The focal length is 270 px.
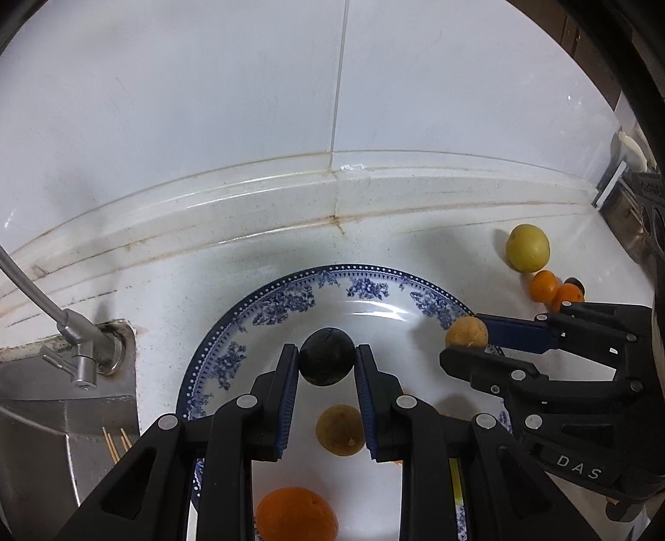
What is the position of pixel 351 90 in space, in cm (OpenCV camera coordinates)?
(1.4, -12.9, 15.8)

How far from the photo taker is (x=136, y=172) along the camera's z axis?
0.479 ft

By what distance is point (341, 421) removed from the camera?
11.6 cm

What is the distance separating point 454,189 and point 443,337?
167 mm

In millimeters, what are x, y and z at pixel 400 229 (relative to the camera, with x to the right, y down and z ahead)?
(63, -39, 241)

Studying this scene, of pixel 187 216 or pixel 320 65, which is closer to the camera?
pixel 320 65

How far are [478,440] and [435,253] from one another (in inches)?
7.52

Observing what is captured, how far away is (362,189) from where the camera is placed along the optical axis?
0.221m

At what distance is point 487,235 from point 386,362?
0.634ft

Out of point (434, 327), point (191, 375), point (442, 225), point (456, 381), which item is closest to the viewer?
point (191, 375)

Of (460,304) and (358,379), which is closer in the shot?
(358,379)

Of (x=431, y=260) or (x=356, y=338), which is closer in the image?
(x=356, y=338)

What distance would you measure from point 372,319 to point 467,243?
143mm

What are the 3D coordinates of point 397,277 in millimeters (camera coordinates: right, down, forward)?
(47, 5, 189)

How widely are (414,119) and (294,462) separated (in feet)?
0.850

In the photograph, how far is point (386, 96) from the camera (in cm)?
16.8

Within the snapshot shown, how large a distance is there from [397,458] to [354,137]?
8.15 inches

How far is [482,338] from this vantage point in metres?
0.124

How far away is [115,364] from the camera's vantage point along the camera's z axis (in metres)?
0.145

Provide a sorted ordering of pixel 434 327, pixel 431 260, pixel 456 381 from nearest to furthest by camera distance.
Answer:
pixel 456 381 → pixel 434 327 → pixel 431 260

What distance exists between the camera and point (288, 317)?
0.545 ft

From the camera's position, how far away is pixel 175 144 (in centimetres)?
14.5

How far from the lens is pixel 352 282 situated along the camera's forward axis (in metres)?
0.184
